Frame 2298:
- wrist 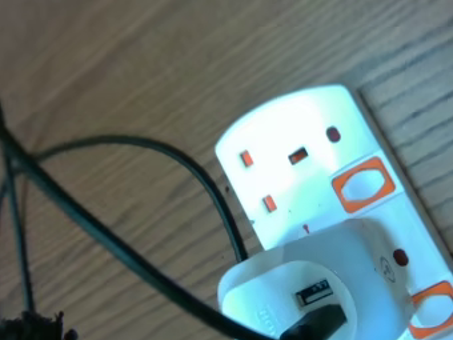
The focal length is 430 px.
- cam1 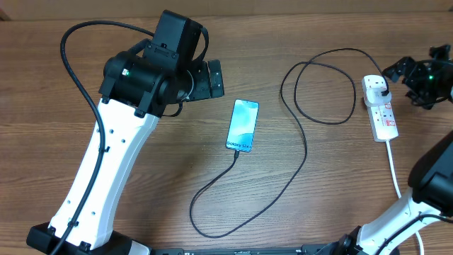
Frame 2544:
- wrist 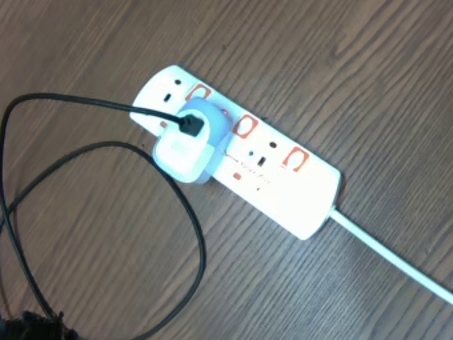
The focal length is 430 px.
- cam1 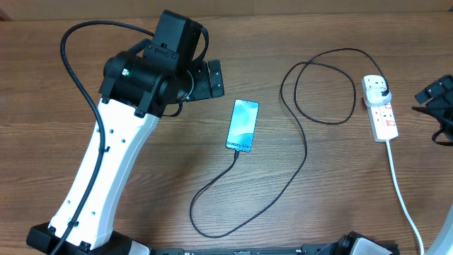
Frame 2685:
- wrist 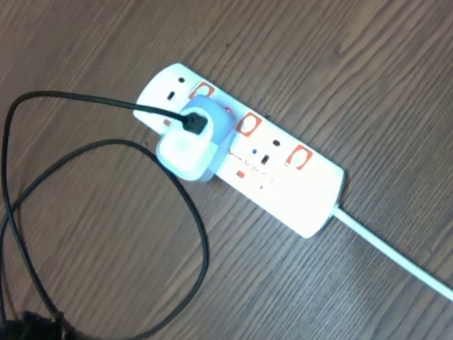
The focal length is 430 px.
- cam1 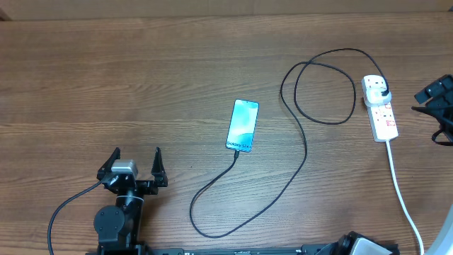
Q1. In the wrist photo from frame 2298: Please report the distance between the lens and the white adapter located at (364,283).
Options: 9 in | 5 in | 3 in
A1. 5 in

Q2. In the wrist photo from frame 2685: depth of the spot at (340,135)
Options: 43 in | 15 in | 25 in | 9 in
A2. 15 in

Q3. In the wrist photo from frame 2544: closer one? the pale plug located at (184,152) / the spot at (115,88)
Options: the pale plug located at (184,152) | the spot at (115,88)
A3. the pale plug located at (184,152)

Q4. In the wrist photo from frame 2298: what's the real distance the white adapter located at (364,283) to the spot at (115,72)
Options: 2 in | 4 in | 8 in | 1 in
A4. 8 in

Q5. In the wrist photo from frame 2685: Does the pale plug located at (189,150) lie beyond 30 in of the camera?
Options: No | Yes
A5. No

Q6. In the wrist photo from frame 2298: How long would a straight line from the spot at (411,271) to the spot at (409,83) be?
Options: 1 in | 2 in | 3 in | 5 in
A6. 3 in

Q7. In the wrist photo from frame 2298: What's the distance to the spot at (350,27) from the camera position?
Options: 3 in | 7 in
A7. 7 in

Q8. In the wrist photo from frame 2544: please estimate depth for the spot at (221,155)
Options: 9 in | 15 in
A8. 15 in

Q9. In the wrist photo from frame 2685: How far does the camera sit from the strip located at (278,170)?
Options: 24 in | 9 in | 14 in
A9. 14 in

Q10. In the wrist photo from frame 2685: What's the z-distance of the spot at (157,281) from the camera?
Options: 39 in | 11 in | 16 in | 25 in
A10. 16 in

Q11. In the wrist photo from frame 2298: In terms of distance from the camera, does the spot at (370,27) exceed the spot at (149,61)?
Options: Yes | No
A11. No

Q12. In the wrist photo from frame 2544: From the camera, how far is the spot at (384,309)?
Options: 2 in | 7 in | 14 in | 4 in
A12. 14 in

